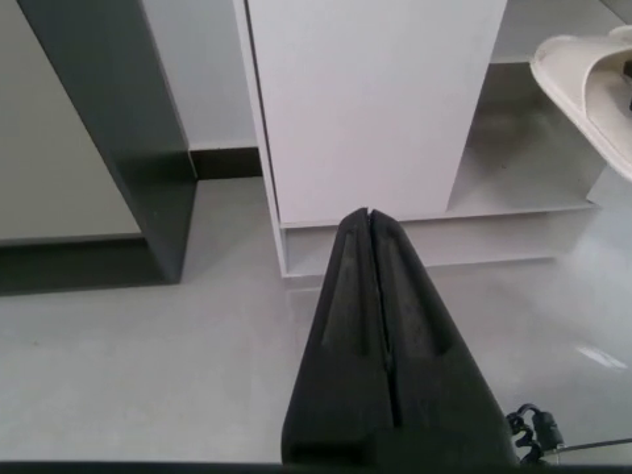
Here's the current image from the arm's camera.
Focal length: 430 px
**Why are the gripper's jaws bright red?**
They aren't red; they're black.

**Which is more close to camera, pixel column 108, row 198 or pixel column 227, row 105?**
Pixel column 108, row 198.

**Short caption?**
Black gripper above a grey floor

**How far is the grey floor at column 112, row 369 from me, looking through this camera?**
55.4 cm.

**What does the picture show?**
A black gripper points out over a shiny grey floor towards white and dark grey furniture, with an open shelf space and a pale curved object at the right.

